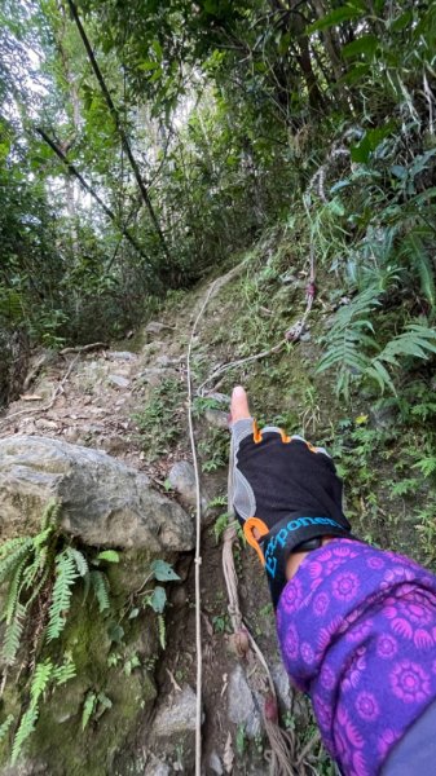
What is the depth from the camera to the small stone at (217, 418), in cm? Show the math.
Edge pixels: (204, 416), (229, 416)
Actual span across the line of sight ≈ 4.0 cm
Span in pixels = 229 - 204 = 25 px
Focal length ≈ 390 px
Distance from the camera = focal length * actual span / span in pixels = 390 * 4.0 / 25 = 62.4 cm
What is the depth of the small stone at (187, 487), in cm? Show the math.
Edge pixels: (180, 460), (205, 514)
Actual span across the line of sight ≈ 8.3 cm
Span in pixels = sqrt((205 - 180)^2 + (514 - 460)^2) = 60 px
Distance from the camera = focal length * actual span / span in pixels = 390 * 8.3 / 60 = 54.0 cm
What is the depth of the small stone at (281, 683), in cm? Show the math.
Edge pixels: (276, 663), (289, 710)
Actual span across the line of sight ≈ 5.0 cm
Span in pixels = sqrt((289 - 276)^2 + (710 - 663)^2) = 49 px
Distance from the camera = focal length * actual span / span in pixels = 390 * 5.0 / 49 = 39.8 cm
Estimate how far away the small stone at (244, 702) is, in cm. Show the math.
Edge pixels: (234, 668), (258, 738)
Actual span across the line of sight ≈ 7.5 cm
Span in pixels = sqrt((258 - 234)^2 + (738 - 668)^2) = 74 px
Distance from the camera = focal length * actual span / span in pixels = 390 * 7.5 / 74 = 39.5 cm
